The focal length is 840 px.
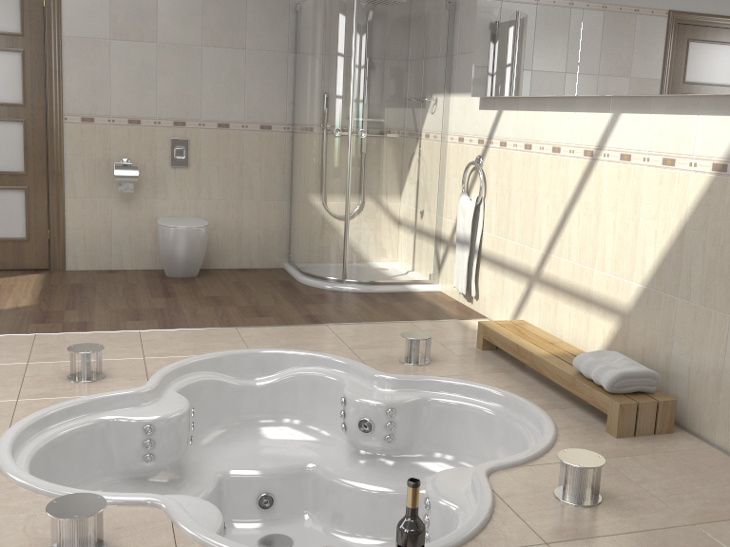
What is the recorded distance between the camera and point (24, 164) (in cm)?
569

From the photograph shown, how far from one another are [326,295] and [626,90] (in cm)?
253

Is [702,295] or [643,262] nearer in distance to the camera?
[702,295]

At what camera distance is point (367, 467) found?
12.3 ft

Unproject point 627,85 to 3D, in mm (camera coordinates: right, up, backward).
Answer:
(1107, 791, -3517)

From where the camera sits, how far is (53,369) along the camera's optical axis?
372cm

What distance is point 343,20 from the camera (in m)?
5.36

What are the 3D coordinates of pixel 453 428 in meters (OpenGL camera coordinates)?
(0.39, -0.69, -3.71)

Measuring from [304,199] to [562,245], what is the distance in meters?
2.16

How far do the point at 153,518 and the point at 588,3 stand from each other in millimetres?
2864

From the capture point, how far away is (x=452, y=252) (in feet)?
18.2

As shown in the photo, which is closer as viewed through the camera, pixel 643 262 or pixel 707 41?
pixel 707 41

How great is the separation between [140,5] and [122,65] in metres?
0.42

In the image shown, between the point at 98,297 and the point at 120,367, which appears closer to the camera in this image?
the point at 120,367

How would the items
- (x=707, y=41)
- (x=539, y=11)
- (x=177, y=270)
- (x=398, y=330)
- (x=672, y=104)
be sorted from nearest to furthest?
(x=707, y=41), (x=672, y=104), (x=539, y=11), (x=398, y=330), (x=177, y=270)

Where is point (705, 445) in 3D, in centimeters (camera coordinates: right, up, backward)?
(128, -65, -315)

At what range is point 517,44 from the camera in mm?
4456

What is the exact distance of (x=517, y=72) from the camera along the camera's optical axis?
4462 mm

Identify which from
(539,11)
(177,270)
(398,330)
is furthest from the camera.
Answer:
(177,270)

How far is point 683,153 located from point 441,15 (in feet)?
8.35

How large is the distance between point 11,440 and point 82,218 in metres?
3.19

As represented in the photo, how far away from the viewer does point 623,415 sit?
3.18 m

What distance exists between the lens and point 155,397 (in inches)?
139
